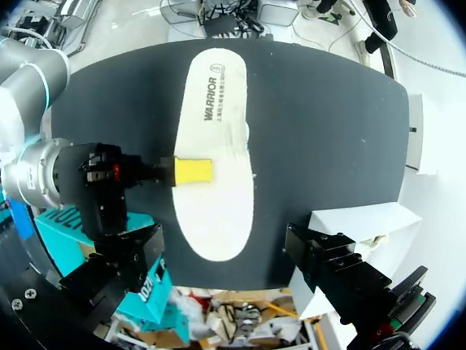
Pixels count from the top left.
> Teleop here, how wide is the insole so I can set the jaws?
3 in
